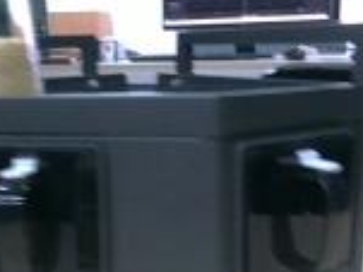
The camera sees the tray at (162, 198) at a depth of 25.5 centimeters.
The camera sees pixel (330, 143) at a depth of 28.2 centimeters.
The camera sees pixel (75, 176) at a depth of 25.9 centimeters.
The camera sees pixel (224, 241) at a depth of 25.5 centimeters.
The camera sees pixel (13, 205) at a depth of 24.3 centimeters.
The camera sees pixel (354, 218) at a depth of 31.0 centimeters.
